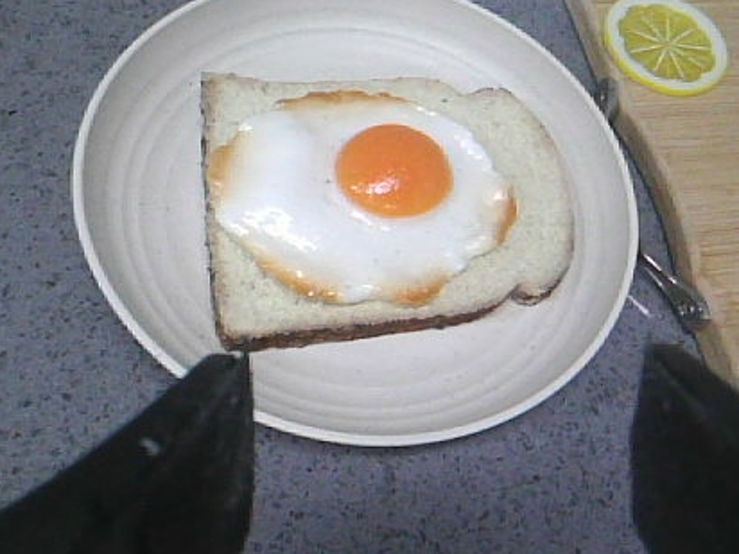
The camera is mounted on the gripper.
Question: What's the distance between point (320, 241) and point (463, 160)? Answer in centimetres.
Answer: 6.5

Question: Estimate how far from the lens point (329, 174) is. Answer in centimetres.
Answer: 30.8

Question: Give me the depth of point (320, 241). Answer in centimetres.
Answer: 29.6

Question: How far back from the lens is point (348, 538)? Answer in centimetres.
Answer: 27.6

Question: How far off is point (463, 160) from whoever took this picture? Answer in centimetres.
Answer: 32.1

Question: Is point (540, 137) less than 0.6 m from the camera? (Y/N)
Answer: Y.

